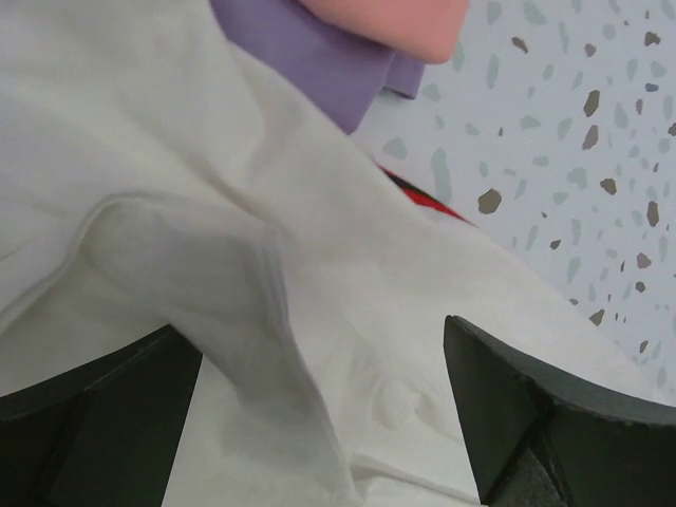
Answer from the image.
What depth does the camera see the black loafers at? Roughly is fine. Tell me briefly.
This photo doesn't show any black loafers.
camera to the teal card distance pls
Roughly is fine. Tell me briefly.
I don't see the teal card anywhere in the frame.
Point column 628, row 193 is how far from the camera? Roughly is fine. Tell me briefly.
That's 0.30m.
